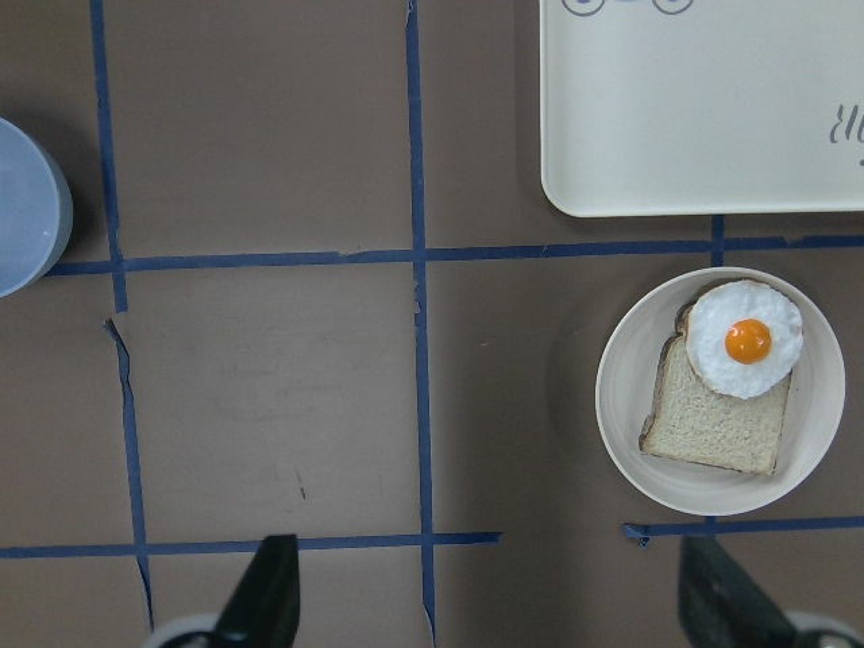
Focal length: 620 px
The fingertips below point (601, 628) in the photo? No.
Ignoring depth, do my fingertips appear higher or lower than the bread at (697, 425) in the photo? The fingertips are lower in the photo.
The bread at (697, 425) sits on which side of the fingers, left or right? From what I can see, right.
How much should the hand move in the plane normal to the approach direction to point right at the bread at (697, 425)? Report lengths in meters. The alignment correction needed for the bread at (697, 425) in the gripper frame is 0.199 meters right and 0.059 meters down.
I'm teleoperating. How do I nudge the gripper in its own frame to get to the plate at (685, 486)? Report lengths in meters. It's 0.194 meters right, 0.113 meters down and 0.348 meters forward in the gripper's frame.
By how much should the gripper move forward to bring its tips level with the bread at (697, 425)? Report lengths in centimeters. 33.9 centimeters from the fingertips.
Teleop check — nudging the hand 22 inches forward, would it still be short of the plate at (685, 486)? No.
